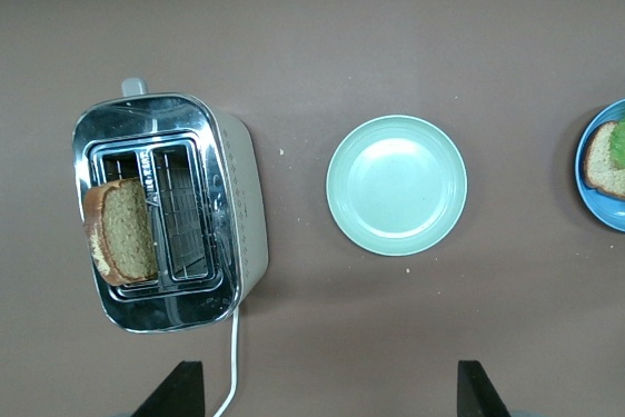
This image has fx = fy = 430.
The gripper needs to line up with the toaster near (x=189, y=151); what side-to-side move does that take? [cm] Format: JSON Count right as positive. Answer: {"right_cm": -16.2}
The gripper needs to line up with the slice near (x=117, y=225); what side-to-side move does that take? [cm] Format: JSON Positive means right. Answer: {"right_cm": -22.6}
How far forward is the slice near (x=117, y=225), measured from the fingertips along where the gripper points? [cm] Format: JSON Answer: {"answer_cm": 25.6}
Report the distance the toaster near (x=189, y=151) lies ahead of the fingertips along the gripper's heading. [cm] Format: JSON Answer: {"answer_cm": 28.0}
